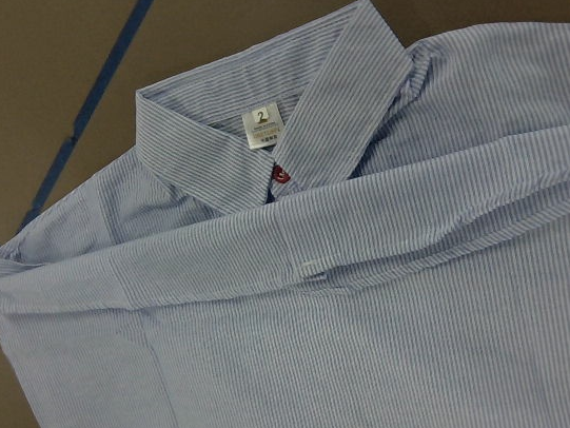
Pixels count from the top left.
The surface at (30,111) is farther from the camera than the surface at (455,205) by 0.113 m.
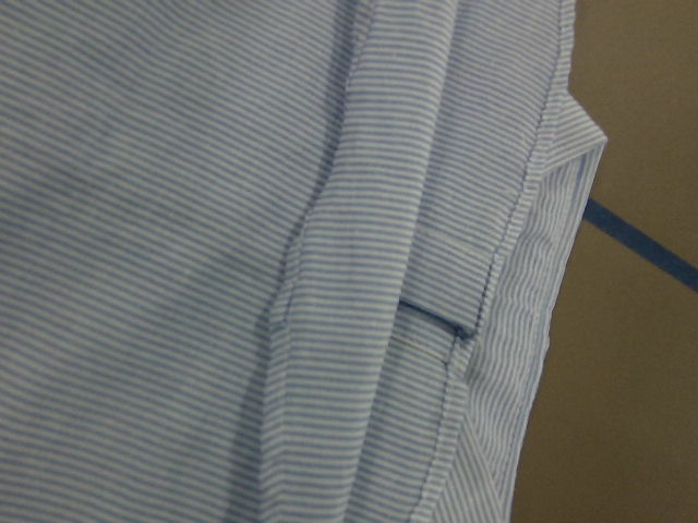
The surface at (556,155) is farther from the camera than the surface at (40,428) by 0.062 m.
